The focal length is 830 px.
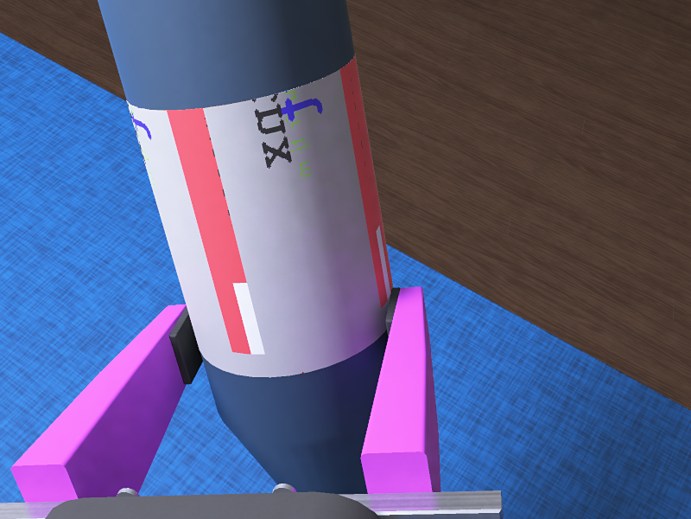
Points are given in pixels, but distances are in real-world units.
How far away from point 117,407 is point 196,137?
2.71 inches

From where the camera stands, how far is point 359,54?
5.999 ft

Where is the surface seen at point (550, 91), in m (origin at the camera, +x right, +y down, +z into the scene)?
(0.434, -0.356, 1.762)

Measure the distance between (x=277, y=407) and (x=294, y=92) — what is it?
0.087m

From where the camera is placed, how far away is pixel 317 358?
22.1 centimetres

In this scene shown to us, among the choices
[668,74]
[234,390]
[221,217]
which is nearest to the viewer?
[221,217]

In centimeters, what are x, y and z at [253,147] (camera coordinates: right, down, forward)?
(-2.2, -2.6, 19.4)

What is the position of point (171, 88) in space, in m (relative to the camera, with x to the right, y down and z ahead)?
(-0.040, -0.039, 0.191)

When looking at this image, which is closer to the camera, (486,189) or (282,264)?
(282,264)

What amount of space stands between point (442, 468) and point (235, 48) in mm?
294

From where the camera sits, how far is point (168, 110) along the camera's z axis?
19.4 cm

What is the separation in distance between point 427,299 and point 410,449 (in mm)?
324

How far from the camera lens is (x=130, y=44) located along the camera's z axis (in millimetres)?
191

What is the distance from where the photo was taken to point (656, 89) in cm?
176.8

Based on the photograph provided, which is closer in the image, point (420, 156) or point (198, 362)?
point (198, 362)

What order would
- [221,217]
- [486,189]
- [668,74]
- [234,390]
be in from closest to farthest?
1. [221,217]
2. [234,390]
3. [486,189]
4. [668,74]

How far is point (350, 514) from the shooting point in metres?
0.157

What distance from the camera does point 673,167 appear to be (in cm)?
163.4

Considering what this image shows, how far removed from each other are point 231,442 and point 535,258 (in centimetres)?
114.4

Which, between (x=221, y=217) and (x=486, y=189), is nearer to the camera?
(x=221, y=217)

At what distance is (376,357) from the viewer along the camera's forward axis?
0.232 metres

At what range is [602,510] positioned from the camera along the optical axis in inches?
16.23

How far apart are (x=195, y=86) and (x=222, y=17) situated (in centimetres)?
1.7
